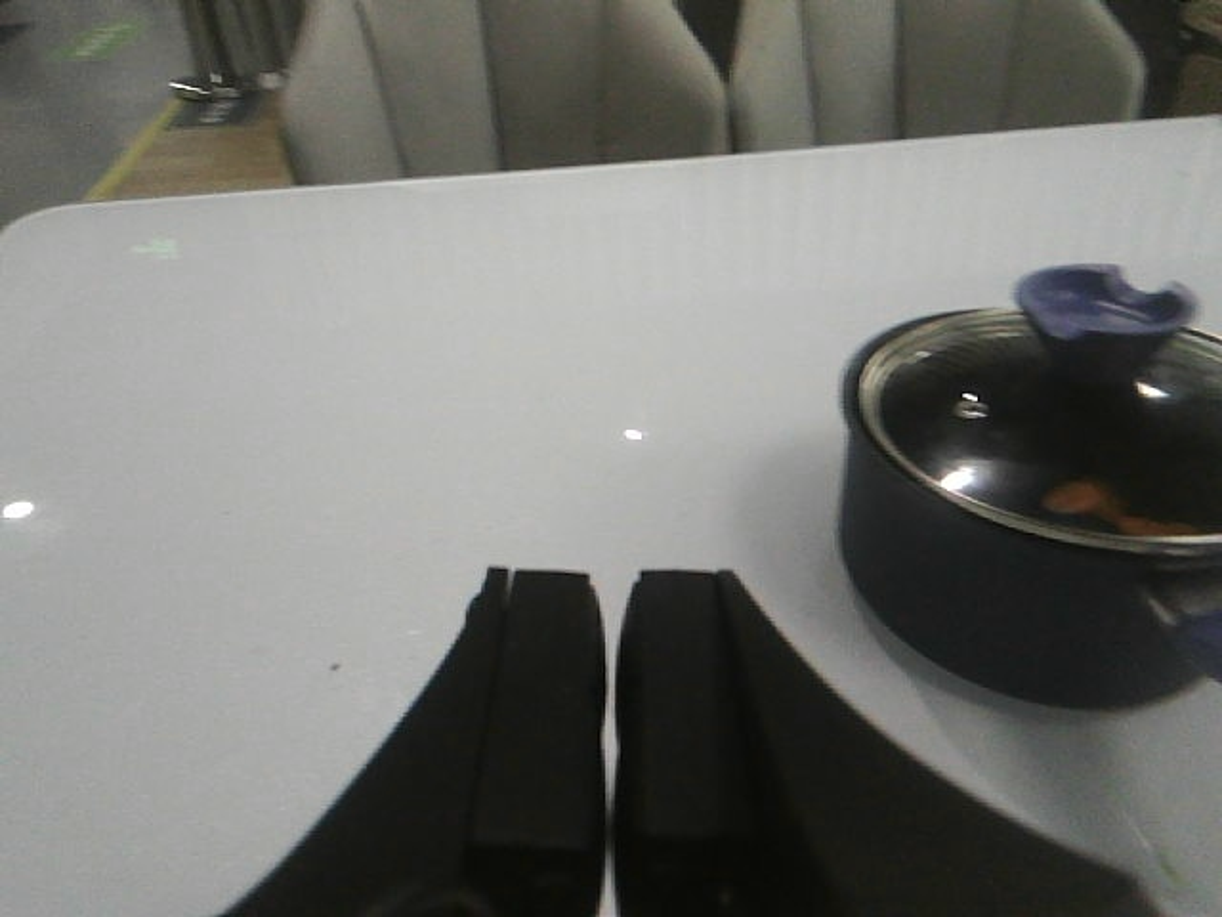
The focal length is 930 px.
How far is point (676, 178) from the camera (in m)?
0.846
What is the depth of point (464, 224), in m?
0.775
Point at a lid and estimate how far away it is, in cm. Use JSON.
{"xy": [1104, 371], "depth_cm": 34.0}
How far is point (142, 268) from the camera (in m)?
0.715
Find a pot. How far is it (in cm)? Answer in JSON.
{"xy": [995, 530], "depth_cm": 31.7}
